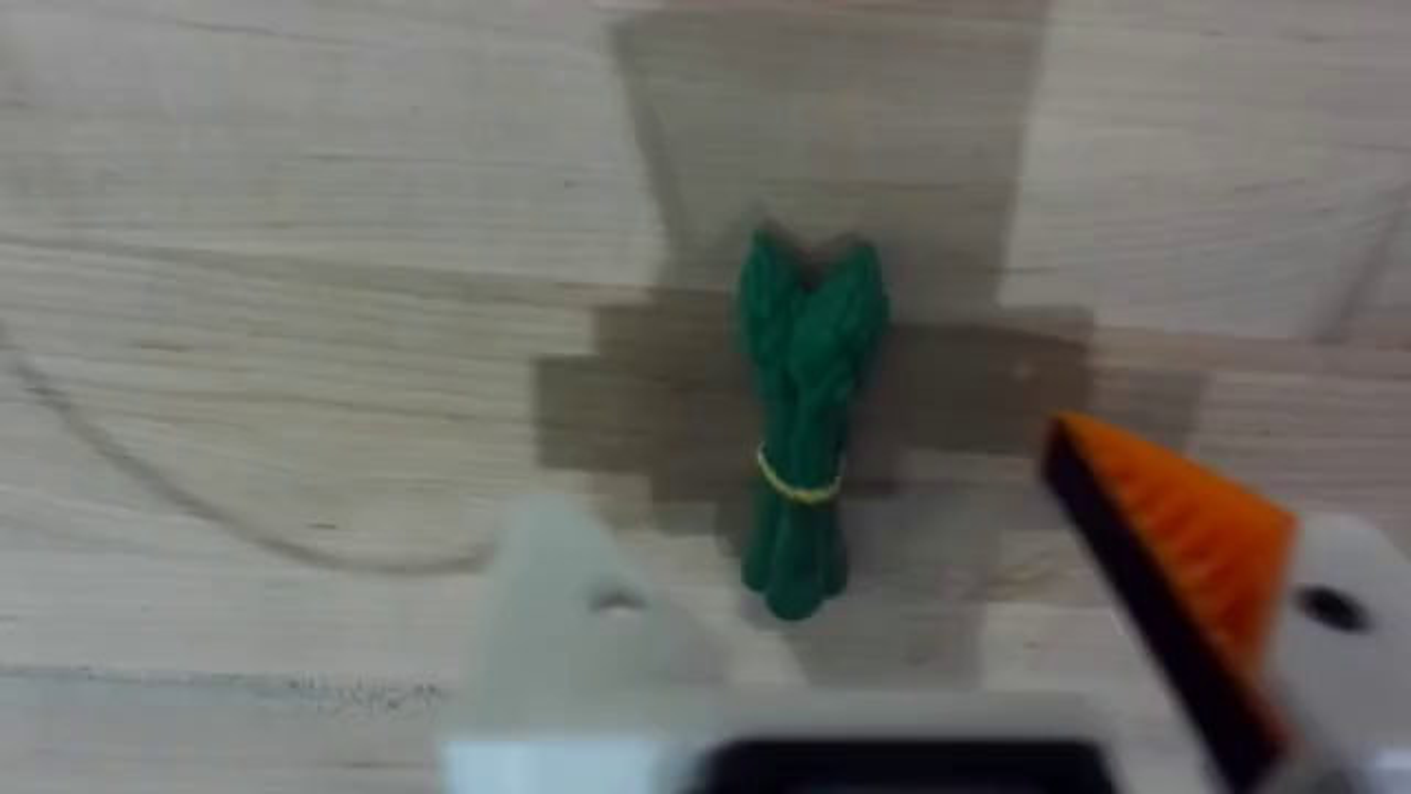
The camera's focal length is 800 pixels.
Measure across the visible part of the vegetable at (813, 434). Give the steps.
Real span ≈ 9.2 cm
Endpoints: (813, 250), (813, 614)
Span in the image = 614 − 250 = 364 px
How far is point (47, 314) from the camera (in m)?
0.183
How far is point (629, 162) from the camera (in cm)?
16.9
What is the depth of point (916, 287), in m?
0.186
